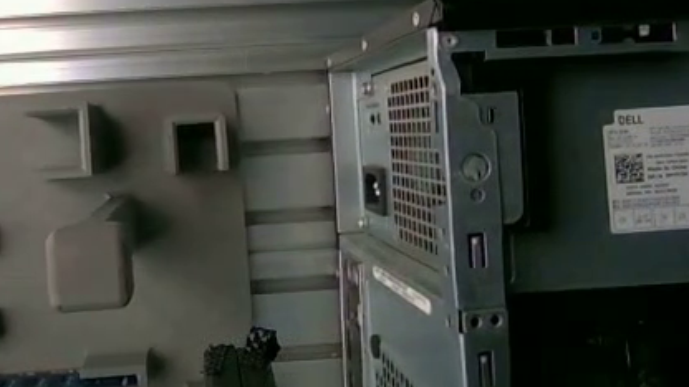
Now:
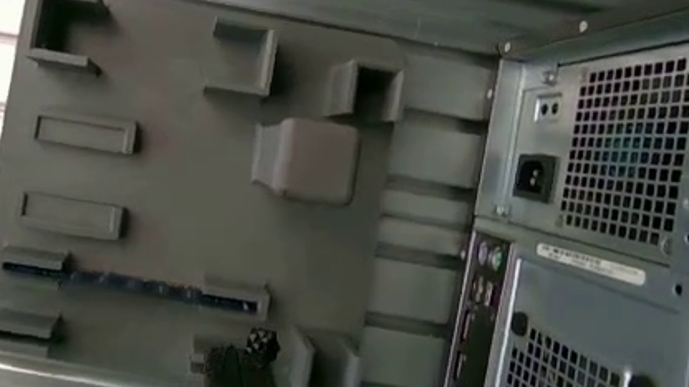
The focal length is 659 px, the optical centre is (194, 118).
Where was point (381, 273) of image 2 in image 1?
[264, 309]
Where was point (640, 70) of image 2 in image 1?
[417, 82]
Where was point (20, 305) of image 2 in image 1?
out of view
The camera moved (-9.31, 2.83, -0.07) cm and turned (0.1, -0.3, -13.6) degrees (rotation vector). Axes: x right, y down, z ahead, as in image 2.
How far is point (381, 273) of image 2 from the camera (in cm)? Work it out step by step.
Match in image 1: (264, 309)
Lens distortion: small
With the camera's turn undone = (264, 309) rotated by (-0.1, 0.3, 13.6) degrees = (220, 322)
Parallax in x = 220 − 381 = -161 px
Pixels from centre = 220 − 194 = 26 px
Depth = (focal length × move right − pixels from centre × move ahead) ÷ parallax = (659 × (-9.31) − 26 × (-0.07)) ÷ (-161) = (-6135.29 − (-1.82)) ÷ (-161) = -6133.47 ÷ (-161) = 38.1 cm
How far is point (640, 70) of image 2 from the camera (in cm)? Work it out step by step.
Match in image 1: (417, 82)
Lens distortion: small
With the camera's turn undone = (417, 82) rotated by (-0.1, 0.3, 13.6) degrees = (423, 137)
Parallax in x = 423 − 640 = -217 px
Pixels from centre = 423 − 194 = 229 px
Depth = (focal length × move right − pixels from centre × move ahead) ÷ parallax = (659 × (-9.31) − 229 × (-0.07)) ÷ (-217) = (-6135.29 − (-16.03)) ÷ (-217) = -6119.26 ÷ (-217) = 28.2 cm
